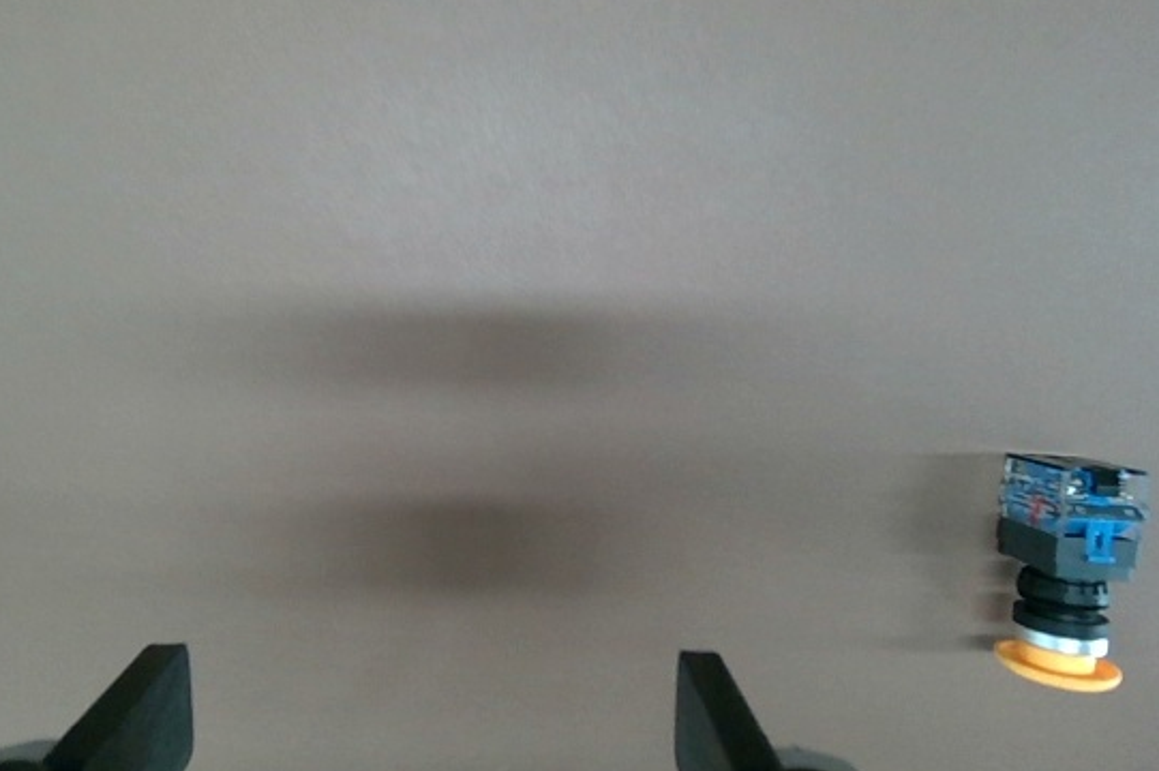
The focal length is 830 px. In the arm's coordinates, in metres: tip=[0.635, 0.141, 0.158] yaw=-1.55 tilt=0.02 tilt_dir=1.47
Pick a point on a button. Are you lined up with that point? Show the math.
Button: at (1072, 581)
Where the gripper would land: (472, 479)
Offset right in the picture ≈ 0.211 m
Offset up in the picture ≈ -0.032 m
Picture right, in the arm's axes = (cos(yaw), sin(yaw)) = (cos(-1.55), sin(-1.55)) = (0.021, -1.000)
Picture up, in the arm's axes = (-sin(yaw), cos(yaw)) = (1.000, 0.021)
Move = offset right × picture right + offset up × picture up = 0.211 × (0.021, -1.000) + (-0.032) × (1.000, 0.021) = (-0.028, -0.212) m
New position = tip + move = (0.635, 0.141) + (-0.028, -0.212) = (0.607, -0.071) m
Length of the move = √((-0.028)² + (-0.212)²) = 0.214 m
Lined up (within 0.02 m)? 0.214 ≥ 0.02, so no
